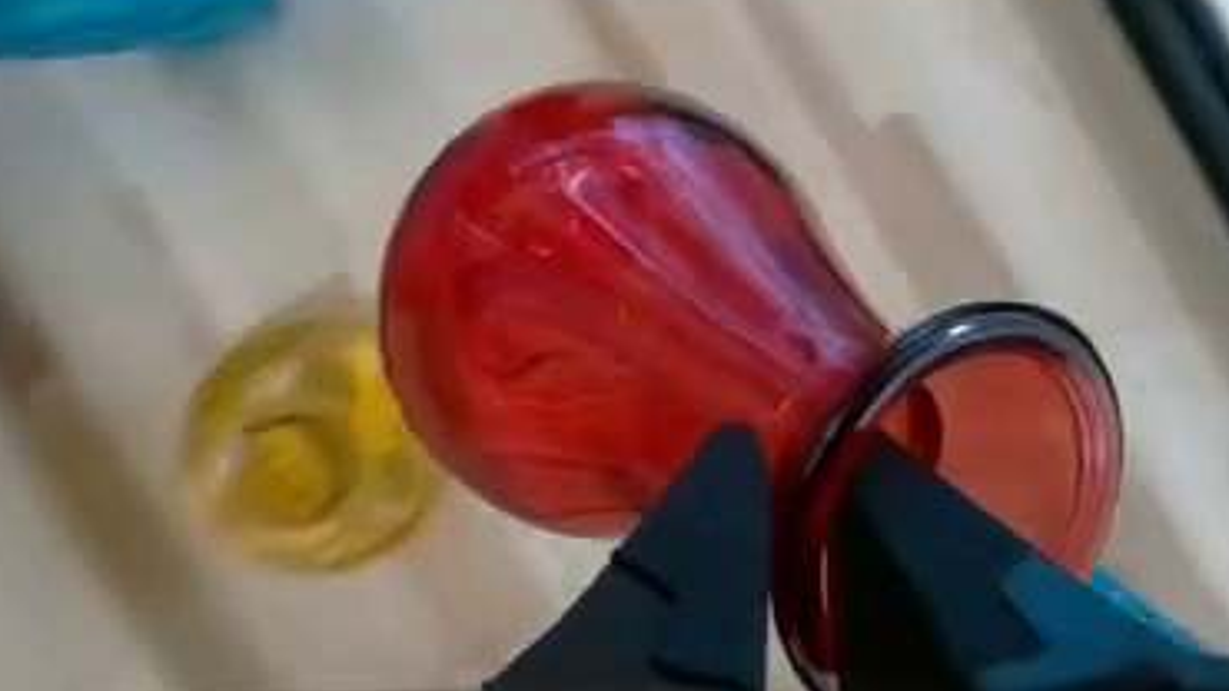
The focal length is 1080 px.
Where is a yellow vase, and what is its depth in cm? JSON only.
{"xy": [310, 470], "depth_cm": 22.7}
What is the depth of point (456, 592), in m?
0.328
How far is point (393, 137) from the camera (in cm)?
31.5
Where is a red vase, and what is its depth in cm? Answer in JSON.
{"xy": [539, 350], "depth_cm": 12.3}
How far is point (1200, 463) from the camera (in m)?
0.348
